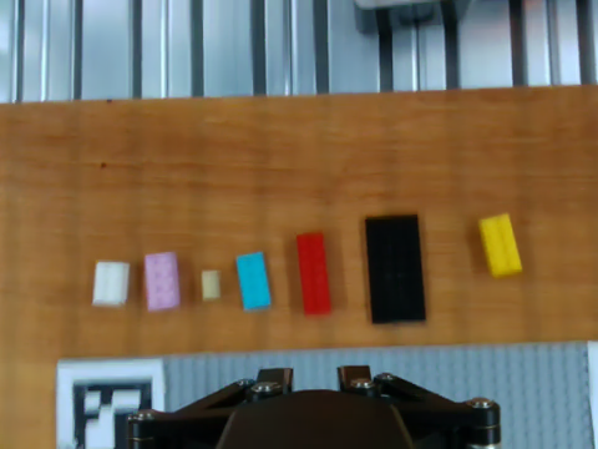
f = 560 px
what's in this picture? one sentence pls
A wrist-camera view of a row of differently coloured toy bricks on a wooden surface, with a grey studded plate, part of a black-and-white marker and the black gripper at the bottom.
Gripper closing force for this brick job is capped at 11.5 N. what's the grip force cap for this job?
The gripper closing force is capped at 11.5 N.
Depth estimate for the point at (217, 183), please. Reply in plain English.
The point at (217, 183) is at a depth of 357 millimetres.
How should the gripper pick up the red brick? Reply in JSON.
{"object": "red brick", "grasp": "close the fingers across its two long sides, near the middle", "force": "light to moderate", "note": "lift straight up so it doesn't twist"}
